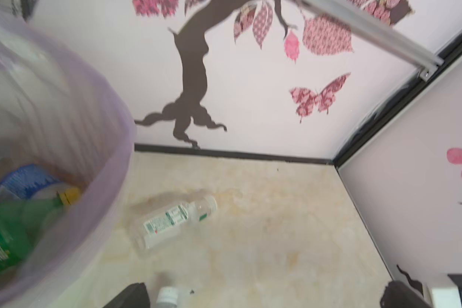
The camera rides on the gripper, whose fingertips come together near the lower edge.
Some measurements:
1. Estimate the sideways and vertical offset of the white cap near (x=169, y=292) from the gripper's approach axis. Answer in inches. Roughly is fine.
left 6 in; down 10 in
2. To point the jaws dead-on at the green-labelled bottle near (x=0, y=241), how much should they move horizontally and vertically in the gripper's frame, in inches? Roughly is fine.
left 9 in; down 3 in
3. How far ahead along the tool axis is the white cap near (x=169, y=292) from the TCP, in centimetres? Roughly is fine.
20 cm
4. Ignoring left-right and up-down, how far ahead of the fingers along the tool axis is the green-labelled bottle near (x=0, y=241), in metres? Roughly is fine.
0.11 m
